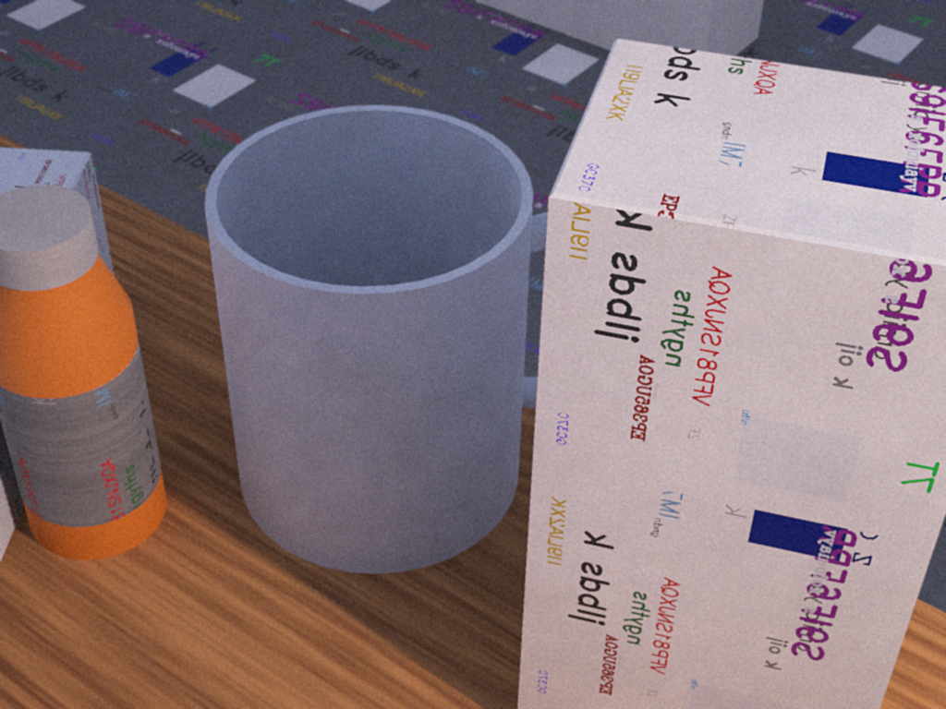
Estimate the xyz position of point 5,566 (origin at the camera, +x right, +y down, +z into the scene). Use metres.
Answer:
(-0.142, 0.064, 0.442)

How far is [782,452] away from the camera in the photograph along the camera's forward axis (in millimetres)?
310

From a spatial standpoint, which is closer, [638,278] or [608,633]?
[638,278]

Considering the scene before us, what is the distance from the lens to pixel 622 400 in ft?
1.025

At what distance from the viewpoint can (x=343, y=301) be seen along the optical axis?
1.223 ft

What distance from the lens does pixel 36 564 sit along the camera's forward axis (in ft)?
1.453

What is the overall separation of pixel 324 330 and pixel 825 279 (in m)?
0.147

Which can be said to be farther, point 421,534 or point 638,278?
point 421,534

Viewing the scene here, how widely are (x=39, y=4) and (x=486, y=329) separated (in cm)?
187.7

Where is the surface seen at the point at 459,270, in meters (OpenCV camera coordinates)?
(-0.003, -0.022, 0.378)

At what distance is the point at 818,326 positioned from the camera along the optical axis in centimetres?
28.6

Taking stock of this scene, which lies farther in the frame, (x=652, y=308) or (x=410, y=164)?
(x=410, y=164)

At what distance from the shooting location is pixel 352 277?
1.564ft

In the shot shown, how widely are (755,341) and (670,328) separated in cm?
1.7

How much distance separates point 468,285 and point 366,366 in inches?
1.38

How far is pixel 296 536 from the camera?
44.1cm

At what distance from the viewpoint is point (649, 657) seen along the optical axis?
1.198ft
